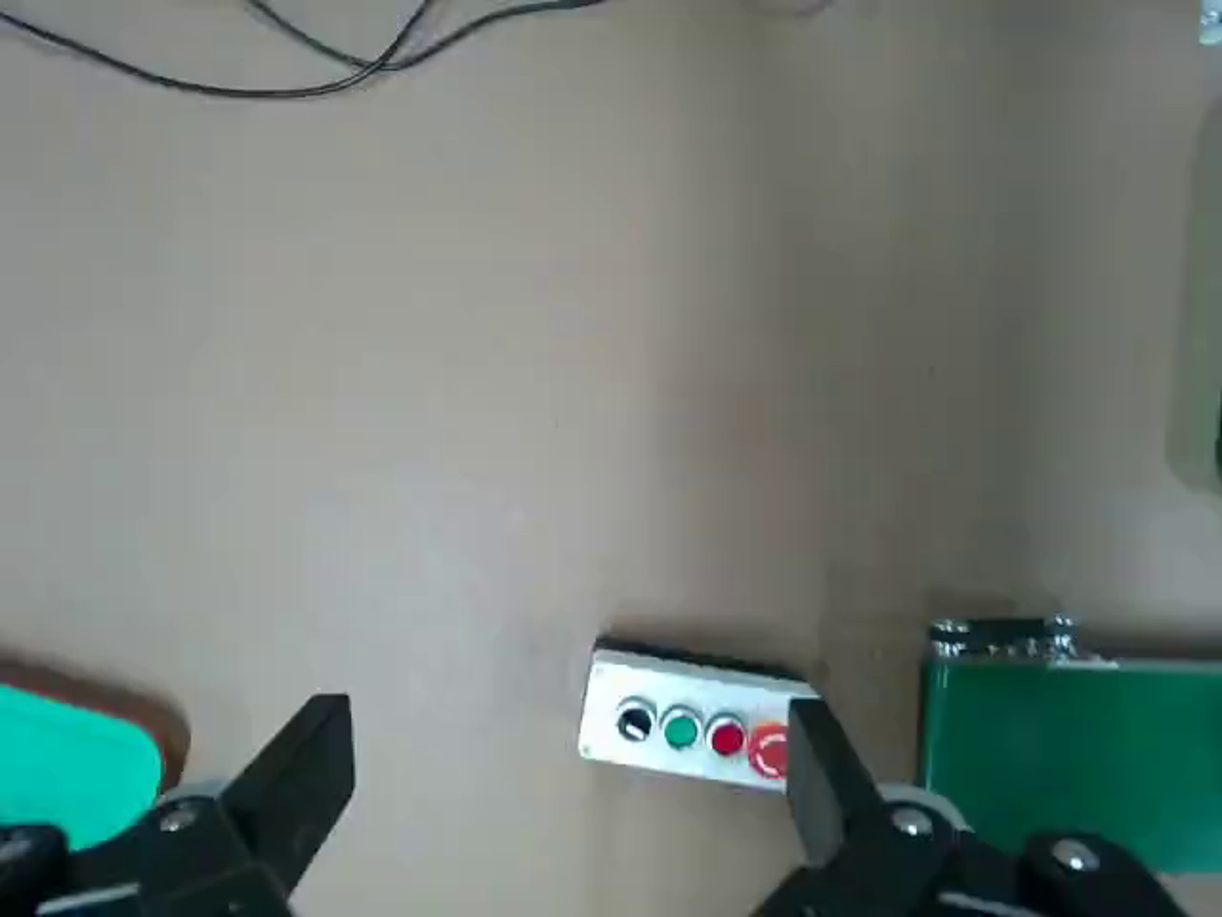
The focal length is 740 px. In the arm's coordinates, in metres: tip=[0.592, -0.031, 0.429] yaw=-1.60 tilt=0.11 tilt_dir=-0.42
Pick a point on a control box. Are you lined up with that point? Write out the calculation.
Control box: pixel (692, 723)
Spot straight below the gripper: (590, 519)
Gap right in the picture ~ 0.072 m
Gap up in the picture ~ -0.137 m
Picture right, in the arm's axes = (cos(yaw), sin(yaw)) = (cos(-1.60), sin(-1.60)) = (-0.029, -1.000)
Picture up, in the arm's axes = (-sin(yaw), cos(yaw)) = (1.000, -0.029)
Move = gap right * picture right + gap up * picture up = 0.072 * (-0.029, -1.000) + (-0.137) * (1.000, -0.029) = (-0.139, -0.068) m
New position = tip + move = (0.592, -0.031) + (-0.139, -0.068) = (0.453, -0.099) m
Length of the move = sqrt((-0.139)**2 + (-0.068)**2) = 0.155 m
Lined up (within 0.02 m)? 0.155 >= 0.02, so no
